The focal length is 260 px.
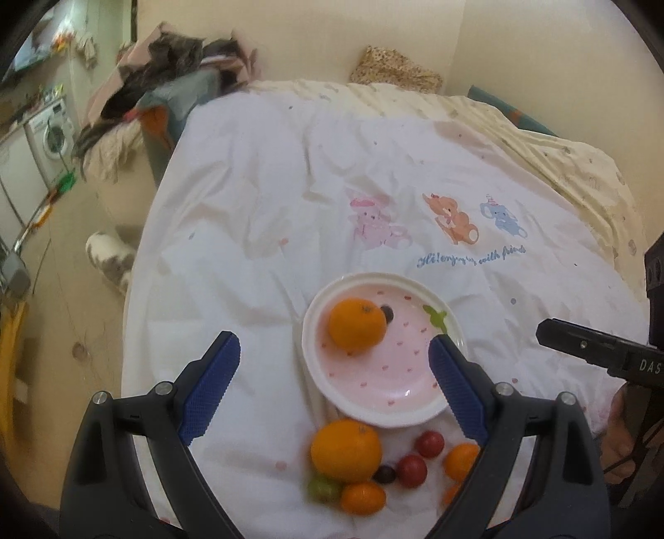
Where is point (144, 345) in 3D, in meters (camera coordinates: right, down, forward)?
(-0.225, 0.094, 0.232)

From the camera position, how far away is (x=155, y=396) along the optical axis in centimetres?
6.1

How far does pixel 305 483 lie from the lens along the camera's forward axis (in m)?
0.171

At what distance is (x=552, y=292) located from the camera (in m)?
0.344

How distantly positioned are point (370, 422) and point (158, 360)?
227 millimetres

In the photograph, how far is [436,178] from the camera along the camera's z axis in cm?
53.7

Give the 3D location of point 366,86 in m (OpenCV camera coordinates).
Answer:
(0.156, -0.846, 0.981)

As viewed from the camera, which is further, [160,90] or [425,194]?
[425,194]

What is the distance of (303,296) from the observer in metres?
0.303

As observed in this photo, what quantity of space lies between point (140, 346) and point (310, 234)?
0.282 meters

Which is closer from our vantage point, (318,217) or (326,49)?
(318,217)

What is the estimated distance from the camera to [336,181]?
466 mm

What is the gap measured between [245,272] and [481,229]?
0.430m

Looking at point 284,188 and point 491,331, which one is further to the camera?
point 284,188

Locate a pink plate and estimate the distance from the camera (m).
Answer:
(385, 377), 0.265 m

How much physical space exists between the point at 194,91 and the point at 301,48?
1.090 meters

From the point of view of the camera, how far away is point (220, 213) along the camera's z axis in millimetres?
352

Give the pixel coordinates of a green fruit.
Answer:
(323, 489)

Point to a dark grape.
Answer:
(388, 311)

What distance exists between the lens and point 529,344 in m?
0.298
